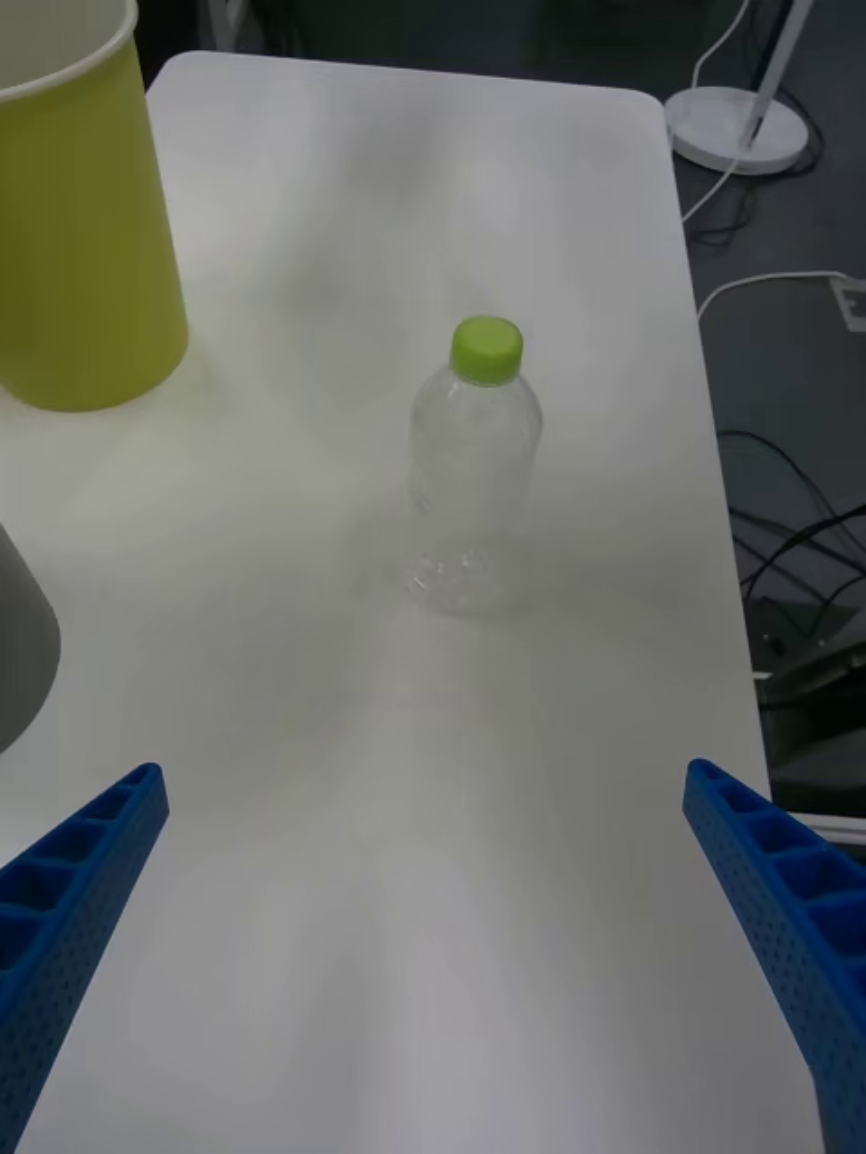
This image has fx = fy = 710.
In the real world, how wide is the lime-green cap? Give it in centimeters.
3.0

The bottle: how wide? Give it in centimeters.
6.0

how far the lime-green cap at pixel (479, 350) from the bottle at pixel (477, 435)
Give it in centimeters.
4.1

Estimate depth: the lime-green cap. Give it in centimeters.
30.0

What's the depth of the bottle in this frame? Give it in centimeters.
32.8

